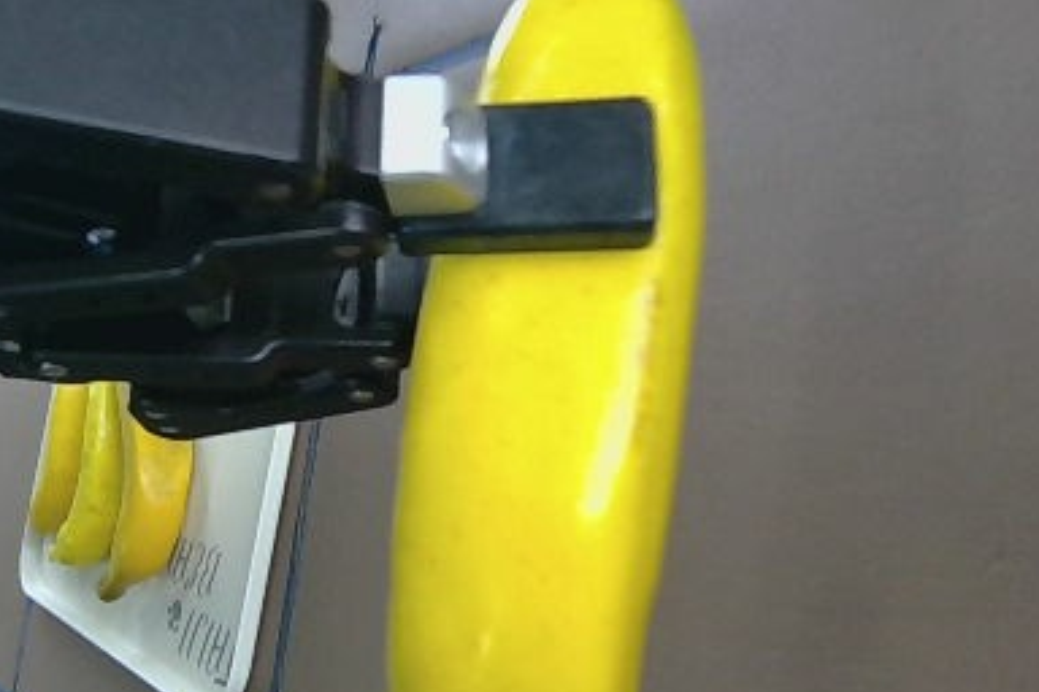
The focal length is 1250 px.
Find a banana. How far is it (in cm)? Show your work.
Pixel: (550, 374)
Edge pixels: (404, 453), (673, 487)
Span in pixels = sqrt((673 - 404)^2 + (487 - 453)^2) = 271 px
True span ≈ 4.3 cm
Depth = focal length * true span / span in pixels = 1250 * 4.3 / 271 = 19.8 cm
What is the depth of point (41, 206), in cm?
19.5
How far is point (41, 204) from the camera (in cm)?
19.5
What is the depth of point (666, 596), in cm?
41.7
